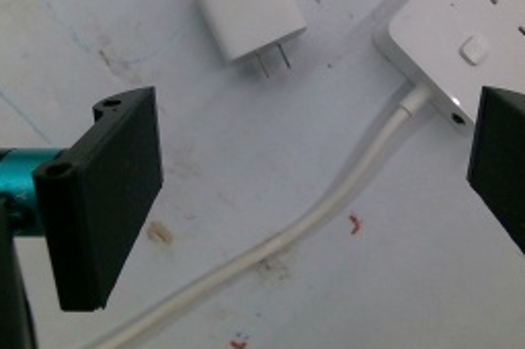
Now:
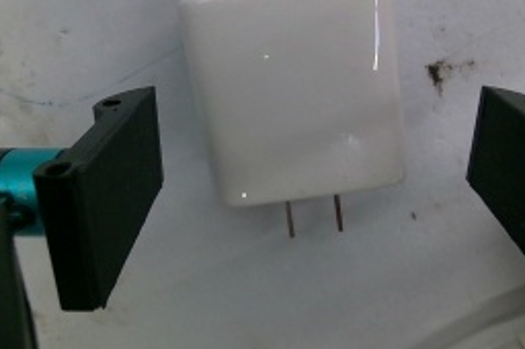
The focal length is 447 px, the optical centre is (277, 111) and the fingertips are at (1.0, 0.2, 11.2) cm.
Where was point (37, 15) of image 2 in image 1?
[125, 20]
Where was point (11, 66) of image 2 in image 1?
[116, 47]
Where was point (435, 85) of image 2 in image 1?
out of view
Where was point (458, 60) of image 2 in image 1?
out of view
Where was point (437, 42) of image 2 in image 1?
out of view
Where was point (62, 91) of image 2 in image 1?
[143, 52]
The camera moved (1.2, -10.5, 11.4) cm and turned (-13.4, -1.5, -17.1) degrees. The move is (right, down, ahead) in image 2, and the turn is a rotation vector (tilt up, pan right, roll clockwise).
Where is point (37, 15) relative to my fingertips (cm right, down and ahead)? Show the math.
Same point in image 1: (125, 20)
Lens distortion: small
With the camera's turn undone = (125, 20) rotated by (13.4, 1.5, 17.1) degrees = (177, -138)
Shift in y = -138 - 15 = -153 px
Pixels from centre = -138 - 111 = -249 px
Depth = (focal length * move down - pixels from centre * move ahead) / shift = (447 * (-10.5) - (-249) * 11.4) / (-153) = (-4693.5 - (-2838.6)) / (-153) = -1854.9 / (-153) = 12.1 cm
Right of the camera = (x - centre x) * depth / focal length = (37 - 277) * 12.1 / 447 = -6.5 cm
Down from the camera = (y - centre y) * depth / focal length = (15 - 111) * 12.1 / 447 = -2.6 cm
From the fingertips = (right, down, depth) - fingertips = (-6.5, -2.6, 12.1) - (1.0, 0.2, 11.2) = (-7.5, -2.8, 0.9) cm
If I closed now, would that point be between the fingertips? no
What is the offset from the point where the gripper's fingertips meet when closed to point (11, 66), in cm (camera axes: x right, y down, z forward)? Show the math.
Same point in image 1: (116, 47)
Lens distortion: small
With the camera's turn undone = (116, 47) rotated by (13.4, 1.5, 17.1) degrees = (161, -110)
Shift in y = -110 - 66 = -176 px
Pixels from centre = -110 - 111 = -221 px
Depth = (focal length * move down - pixels from centre * move ahead) / shift = (447 * (-10.5) - (-221) * 11.4) / (-176) = (-4693.5 - (-2519.4)) / (-176) = -2174.1 / (-176) = 12.4 cm
Right of the camera = (x - centre x) * depth / focal length = (11 - 277) * 12.4 / 447 = -7.4 cm
Down from the camera = (y - centre y) * depth / focal length = (66 - 111) * 12.4 / 447 = -1.2 cm
From the fingertips = (right, down, depth) - fingertips = (-7.4, -1.2, 12.4) - (1.0, 0.2, 11.2) = (-8.4, -1.4, 1.2) cm
If I closed now, would that point be between the fingertips? no
